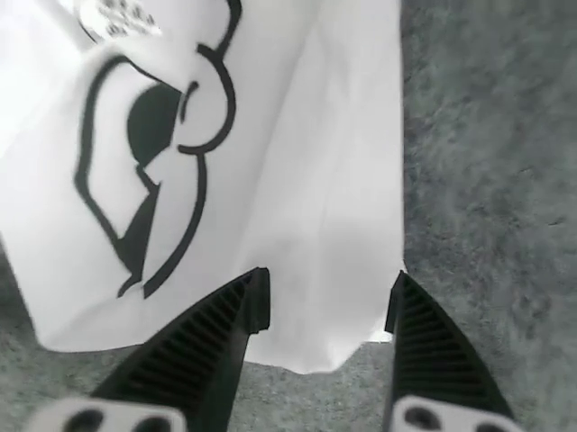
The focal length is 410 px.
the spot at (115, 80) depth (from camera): 0.144 m
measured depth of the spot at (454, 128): 0.161 m
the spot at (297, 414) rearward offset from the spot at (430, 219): 0.040 m
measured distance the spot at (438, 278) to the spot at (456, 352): 0.098 m
